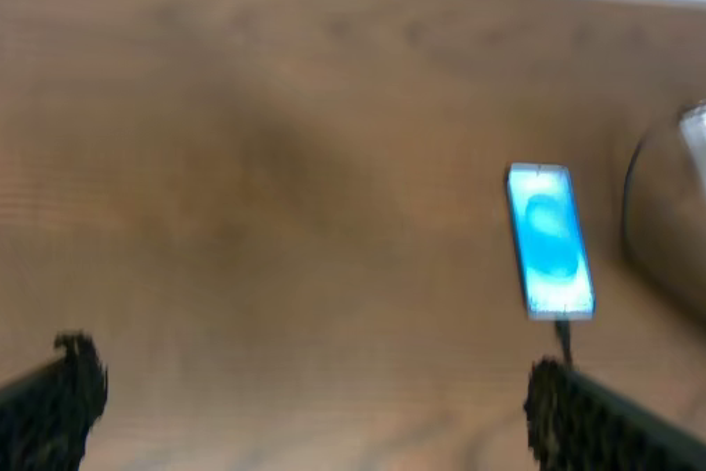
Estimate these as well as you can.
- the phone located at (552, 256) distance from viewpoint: 47.0 cm
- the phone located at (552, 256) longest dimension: 17.2 cm
